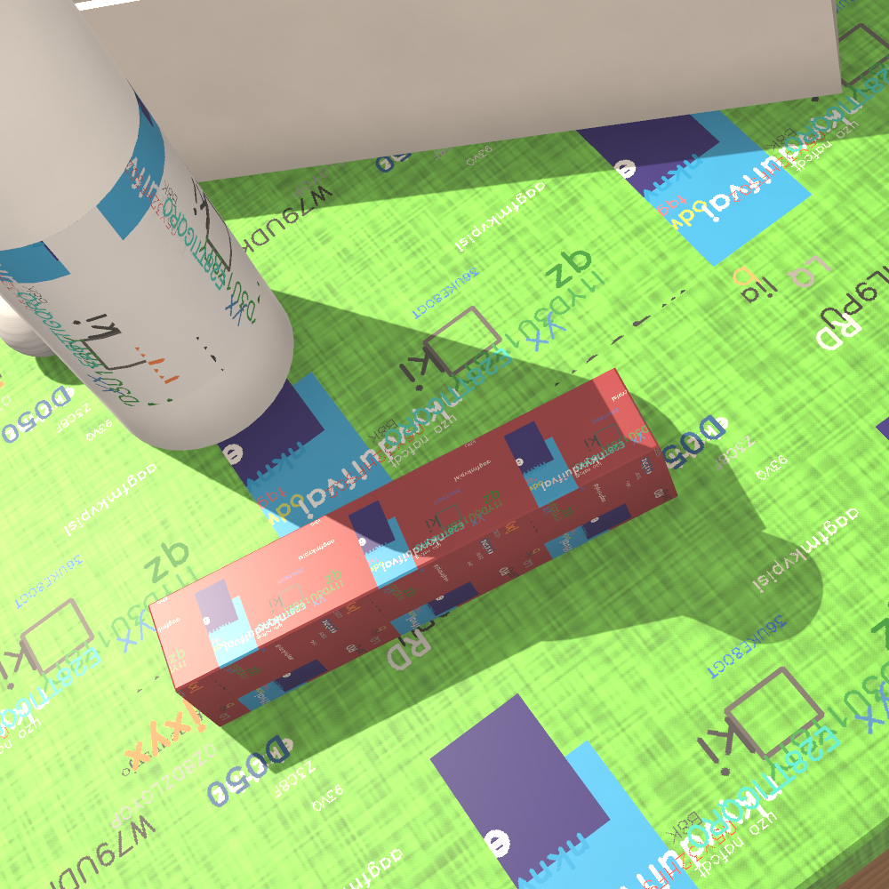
Query: Could you tell me the width of the box? (in millimeters)
Result: 55 mm
Query: Figure out the length of the box. (in millimeters)
Result: 200 mm
Query: Find the depth of the box. (in millimeters)
Result: 607 mm
